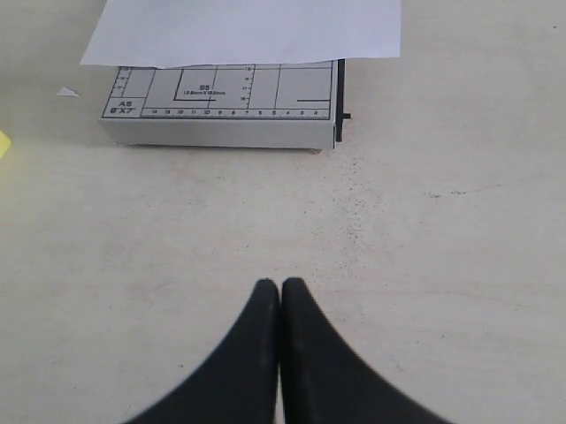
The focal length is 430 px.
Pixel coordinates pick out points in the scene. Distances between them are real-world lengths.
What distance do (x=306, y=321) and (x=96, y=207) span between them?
0.936ft

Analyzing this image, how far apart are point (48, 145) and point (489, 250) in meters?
0.353

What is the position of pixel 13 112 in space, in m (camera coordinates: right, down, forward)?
(-0.242, -0.073, 0.397)

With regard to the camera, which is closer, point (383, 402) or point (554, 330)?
point (383, 402)

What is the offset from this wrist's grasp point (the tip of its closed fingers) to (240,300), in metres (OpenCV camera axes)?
(-0.026, 0.039, 0.166)

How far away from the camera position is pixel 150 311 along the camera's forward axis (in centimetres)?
29.0

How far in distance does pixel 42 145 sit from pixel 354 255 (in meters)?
0.277

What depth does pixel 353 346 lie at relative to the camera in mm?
264

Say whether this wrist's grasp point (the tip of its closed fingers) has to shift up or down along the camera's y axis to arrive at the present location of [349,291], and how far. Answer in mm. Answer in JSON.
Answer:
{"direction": "down", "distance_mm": 31}

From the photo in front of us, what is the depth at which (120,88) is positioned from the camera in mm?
342

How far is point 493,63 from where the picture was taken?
362mm

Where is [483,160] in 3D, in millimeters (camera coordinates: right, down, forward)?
(146, -24, 318)

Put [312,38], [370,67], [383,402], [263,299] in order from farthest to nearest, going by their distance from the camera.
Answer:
[370,67]
[312,38]
[263,299]
[383,402]

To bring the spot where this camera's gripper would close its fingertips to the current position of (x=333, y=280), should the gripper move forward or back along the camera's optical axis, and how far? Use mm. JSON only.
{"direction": "forward", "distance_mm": 166}

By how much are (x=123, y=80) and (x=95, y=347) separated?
199 millimetres

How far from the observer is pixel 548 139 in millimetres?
321

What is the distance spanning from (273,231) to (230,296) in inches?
2.11

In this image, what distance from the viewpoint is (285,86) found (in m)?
0.325

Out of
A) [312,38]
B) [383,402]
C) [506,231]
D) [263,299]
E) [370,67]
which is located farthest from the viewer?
[370,67]

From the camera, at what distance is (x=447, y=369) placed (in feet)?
0.829

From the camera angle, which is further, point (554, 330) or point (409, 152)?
point (409, 152)

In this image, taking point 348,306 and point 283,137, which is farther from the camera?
point 283,137

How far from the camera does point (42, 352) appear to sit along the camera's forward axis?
0.285 meters

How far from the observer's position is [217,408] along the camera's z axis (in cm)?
6.2

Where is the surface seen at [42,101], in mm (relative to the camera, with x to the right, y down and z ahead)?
(-218, -84, 401)

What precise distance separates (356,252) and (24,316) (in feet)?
0.752

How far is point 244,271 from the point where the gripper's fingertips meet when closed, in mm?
179
